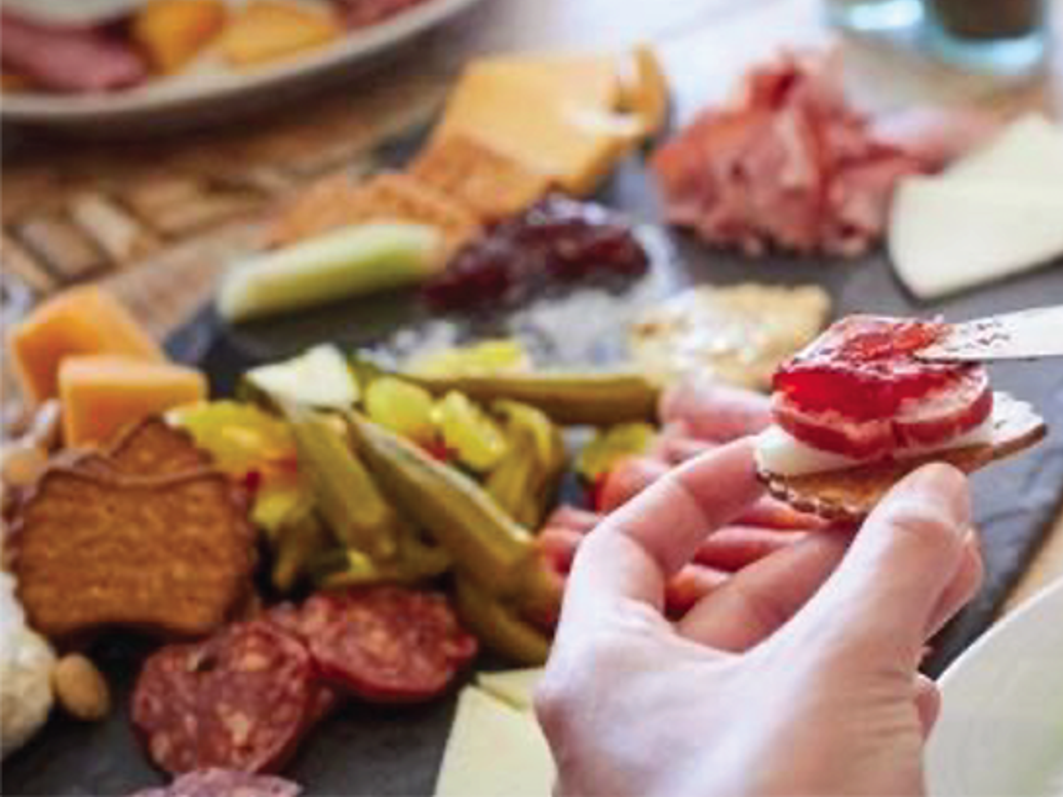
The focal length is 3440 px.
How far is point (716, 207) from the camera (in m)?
1.076
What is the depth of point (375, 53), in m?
1.206
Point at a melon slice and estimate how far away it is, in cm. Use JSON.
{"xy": [330, 269], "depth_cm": 107.6}
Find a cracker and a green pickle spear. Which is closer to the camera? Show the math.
Cracker: at (888, 472), depth ≈ 73.3 cm
Green pickle spear: at (451, 511), depth ≈ 92.0 cm
Compare the depths: 73.3 < 92.0
Closer to the camera: cracker
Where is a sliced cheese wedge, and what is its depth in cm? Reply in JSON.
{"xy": [989, 230], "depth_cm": 104.2}
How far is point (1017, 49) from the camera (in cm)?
115.4
